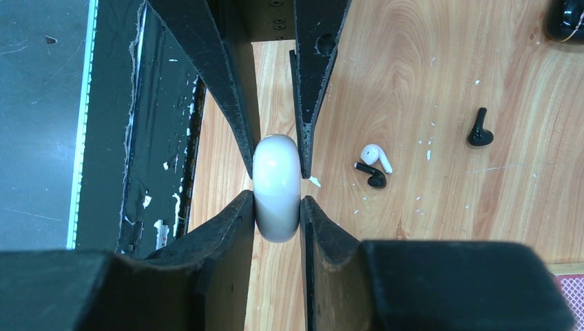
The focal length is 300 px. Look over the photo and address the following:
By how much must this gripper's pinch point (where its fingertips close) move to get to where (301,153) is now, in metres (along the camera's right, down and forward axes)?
(0.012, -0.023, 0.001)

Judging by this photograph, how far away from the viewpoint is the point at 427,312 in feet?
0.096

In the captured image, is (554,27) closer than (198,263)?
No

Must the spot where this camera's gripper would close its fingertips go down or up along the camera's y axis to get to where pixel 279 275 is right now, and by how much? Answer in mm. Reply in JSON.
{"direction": "down", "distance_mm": 90}

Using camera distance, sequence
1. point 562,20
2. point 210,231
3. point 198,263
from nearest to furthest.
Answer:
1. point 198,263
2. point 210,231
3. point 562,20

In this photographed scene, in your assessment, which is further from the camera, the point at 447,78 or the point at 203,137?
the point at 203,137

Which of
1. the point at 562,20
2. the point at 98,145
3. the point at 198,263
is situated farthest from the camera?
the point at 98,145

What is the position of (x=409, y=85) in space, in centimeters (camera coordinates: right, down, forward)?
(10.3, -6.7, 25.1)

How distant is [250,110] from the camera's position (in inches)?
5.67

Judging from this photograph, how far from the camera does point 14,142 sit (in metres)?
0.329

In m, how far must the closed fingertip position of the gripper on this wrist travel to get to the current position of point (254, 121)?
0.042

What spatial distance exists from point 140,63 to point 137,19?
42mm

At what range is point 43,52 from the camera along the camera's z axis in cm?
31.3

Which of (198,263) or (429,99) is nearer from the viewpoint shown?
(198,263)

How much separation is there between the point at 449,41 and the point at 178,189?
282 millimetres

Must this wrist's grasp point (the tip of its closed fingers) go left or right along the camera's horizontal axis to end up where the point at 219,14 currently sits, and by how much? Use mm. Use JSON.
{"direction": "left", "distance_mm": 19}

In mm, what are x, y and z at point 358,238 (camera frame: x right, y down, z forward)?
(63, 68, 269)

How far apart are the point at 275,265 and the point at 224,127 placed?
14.2 cm

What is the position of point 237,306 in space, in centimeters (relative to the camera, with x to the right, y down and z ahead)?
(-1.7, 4.7, 9.6)

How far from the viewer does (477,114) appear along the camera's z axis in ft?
0.796

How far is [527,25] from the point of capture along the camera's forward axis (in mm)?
231

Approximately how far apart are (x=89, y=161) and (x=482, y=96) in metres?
0.382

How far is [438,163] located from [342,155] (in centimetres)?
8.1

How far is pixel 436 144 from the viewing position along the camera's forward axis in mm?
250

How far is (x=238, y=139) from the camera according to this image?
14.5 centimetres

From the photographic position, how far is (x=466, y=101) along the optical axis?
244 mm

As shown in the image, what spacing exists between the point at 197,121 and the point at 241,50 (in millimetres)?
168
